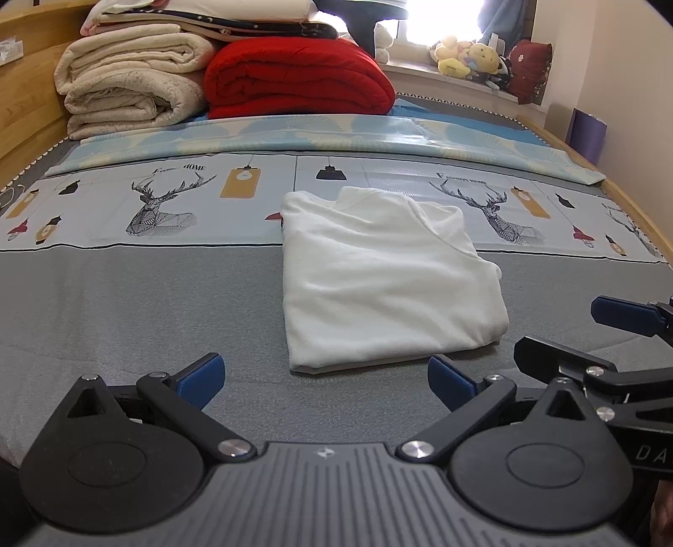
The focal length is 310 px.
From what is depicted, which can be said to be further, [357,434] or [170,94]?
[170,94]

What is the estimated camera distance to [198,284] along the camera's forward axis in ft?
1.196

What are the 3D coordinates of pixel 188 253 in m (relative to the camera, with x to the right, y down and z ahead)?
(-0.195, -0.038, 0.403)

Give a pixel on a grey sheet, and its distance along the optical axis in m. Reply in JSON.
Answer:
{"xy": [126, 320], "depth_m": 0.314}

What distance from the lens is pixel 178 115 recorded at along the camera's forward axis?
0.771 m

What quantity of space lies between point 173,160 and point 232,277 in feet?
1.460

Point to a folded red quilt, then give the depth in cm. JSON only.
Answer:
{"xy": [298, 80], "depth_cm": 77.8}

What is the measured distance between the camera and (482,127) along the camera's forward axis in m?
1.026

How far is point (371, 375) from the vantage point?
11.52 inches

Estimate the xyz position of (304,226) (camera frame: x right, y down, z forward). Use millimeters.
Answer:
(-30, -65, 372)

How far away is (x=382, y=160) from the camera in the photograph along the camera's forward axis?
0.664 m

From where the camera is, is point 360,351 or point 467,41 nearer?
point 360,351

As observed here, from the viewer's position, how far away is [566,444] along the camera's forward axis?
49 mm

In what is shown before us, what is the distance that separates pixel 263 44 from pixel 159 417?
987 millimetres

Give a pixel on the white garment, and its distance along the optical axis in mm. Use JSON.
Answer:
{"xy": [387, 277], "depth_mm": 328}

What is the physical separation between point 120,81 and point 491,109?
1.638m

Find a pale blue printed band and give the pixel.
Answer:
[168,145]

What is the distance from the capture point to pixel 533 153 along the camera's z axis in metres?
0.891

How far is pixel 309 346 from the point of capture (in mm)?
285

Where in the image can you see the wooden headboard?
(21, 104)

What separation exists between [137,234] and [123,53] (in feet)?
2.655

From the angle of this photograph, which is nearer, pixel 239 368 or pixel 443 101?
pixel 239 368
